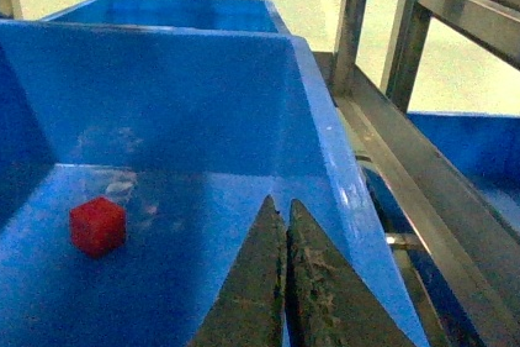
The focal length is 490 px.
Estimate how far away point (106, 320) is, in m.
0.37
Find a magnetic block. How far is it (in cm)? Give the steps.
Location: (99, 227)
Opposite edges: (97, 198), (97, 258)
Span in pixels = 258 − 198 = 60 px
Real span ≈ 5.3 cm
Distance = focal length × real span ÷ span in pixels = 490 × 5.3 ÷ 60 = 43.3 cm
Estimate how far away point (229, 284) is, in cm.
7.3
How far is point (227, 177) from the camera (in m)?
0.57
